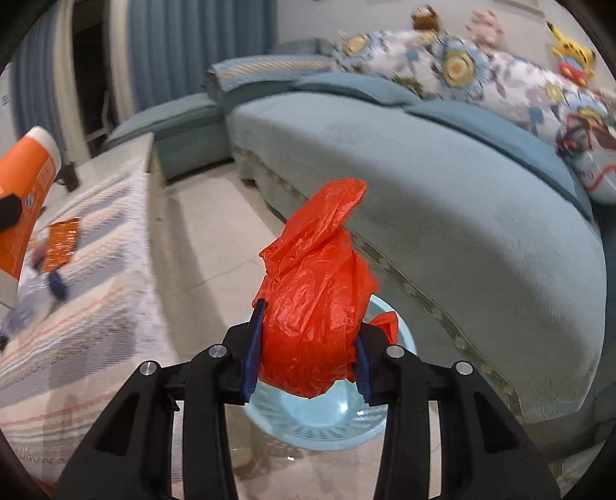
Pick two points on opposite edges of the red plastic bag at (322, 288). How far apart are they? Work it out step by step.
True span ≈ 6.0 cm
Edge pixels: (257, 292), (377, 285)
Apparent span = sqrt((377 - 257)^2 + (292 - 285)^2) = 120 px
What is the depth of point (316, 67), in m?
1.054
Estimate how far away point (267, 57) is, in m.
0.948
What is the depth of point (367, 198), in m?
0.470
